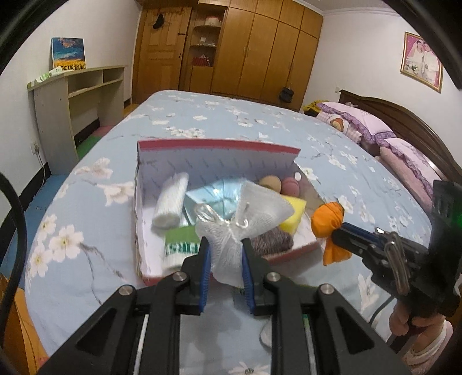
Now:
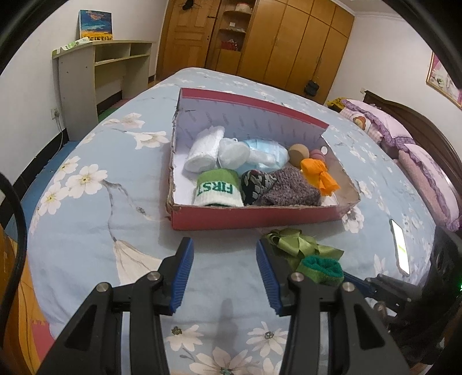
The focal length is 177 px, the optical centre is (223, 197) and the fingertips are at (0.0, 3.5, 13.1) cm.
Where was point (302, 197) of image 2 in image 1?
[270, 245]
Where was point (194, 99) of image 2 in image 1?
[153, 150]
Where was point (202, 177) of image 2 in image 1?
[169, 236]
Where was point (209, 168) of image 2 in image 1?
[175, 223]
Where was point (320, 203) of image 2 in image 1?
[291, 245]
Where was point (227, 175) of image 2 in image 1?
[191, 234]
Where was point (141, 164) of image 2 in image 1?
[113, 222]
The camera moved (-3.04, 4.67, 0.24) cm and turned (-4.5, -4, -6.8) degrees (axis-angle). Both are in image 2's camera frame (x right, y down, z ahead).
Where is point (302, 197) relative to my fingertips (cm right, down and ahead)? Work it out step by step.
In image 1: (270, 245)
Lens distortion: too large to triangulate
Depth ≈ 18.8 cm
Right of the camera ≈ 9.0 cm
Down from the camera ≈ 0.0 cm
Offset = (right, down, depth) − fingertips = (9.0, 0.0, 18.8) − (0.0, 3.5, 13.1) = (9.0, -3.5, 5.7) cm
Between the fingers? no
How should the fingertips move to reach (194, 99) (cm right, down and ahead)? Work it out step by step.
In image 1: (153, 150)
Lens distortion: too large to triangulate
Depth ≈ 21.9 cm
Right of the camera ≈ -4.1 cm
Down from the camera ≈ -13.7 cm
Offset = (right, down, depth) − fingertips = (-4.1, -13.7, 21.9) − (0.0, 3.5, 13.1) = (-4.1, -17.2, 8.8) cm
Between the fingers? no
